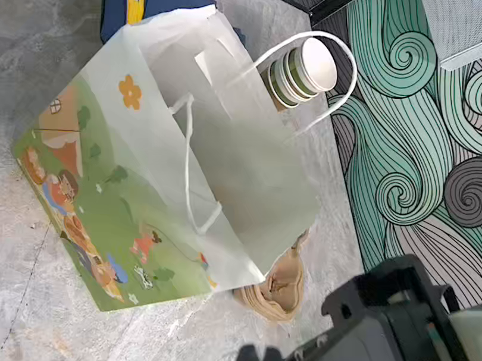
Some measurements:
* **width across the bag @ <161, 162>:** 0.27 meters
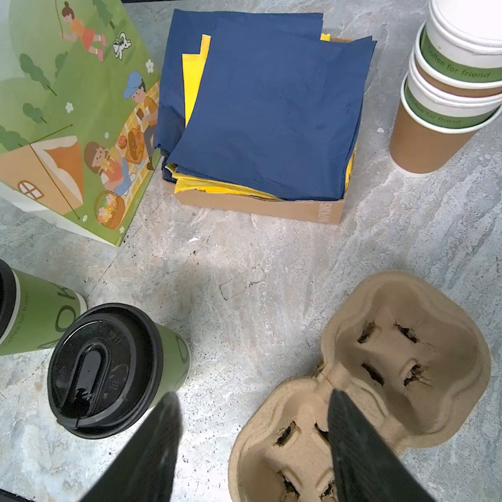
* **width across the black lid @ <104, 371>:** 0.08 meters
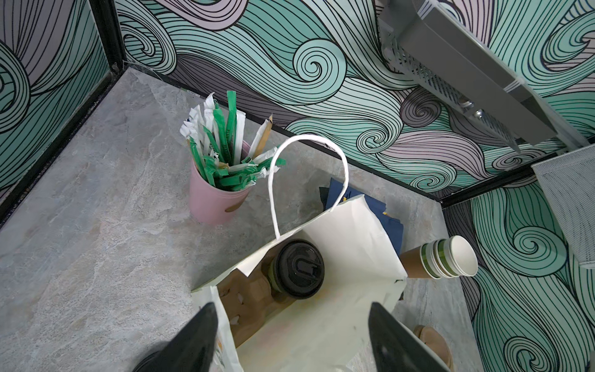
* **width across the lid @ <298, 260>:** 0.08 meters
